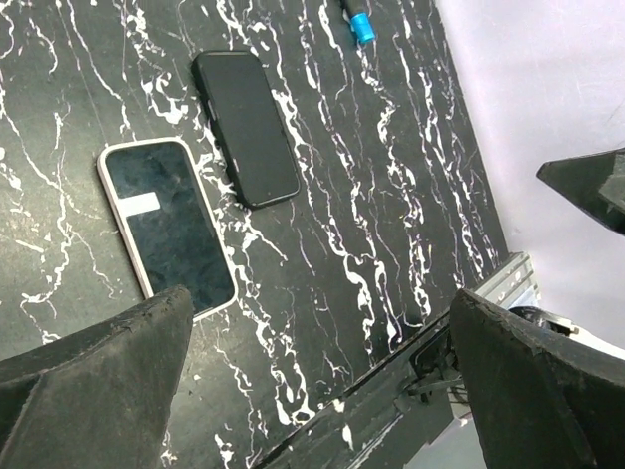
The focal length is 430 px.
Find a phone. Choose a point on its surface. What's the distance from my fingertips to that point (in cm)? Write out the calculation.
Where the fingertips would meet: at (319, 295), depth ≈ 14.9 cm
Phone: at (230, 79), depth ≈ 40.7 cm
Forward = object depth - fingertip depth = 40.7 - 14.9 = 25.8 cm
Right of the fingertips ≈ -8.9 cm
Down from the fingertips ≈ -17.3 cm
Total distance = √(forward² + right² + down²) = √(25.8² + (-8.9)² + (-17.3)²) = 32.3 cm
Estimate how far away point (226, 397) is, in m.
0.374
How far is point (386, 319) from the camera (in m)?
0.525
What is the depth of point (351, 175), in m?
0.518
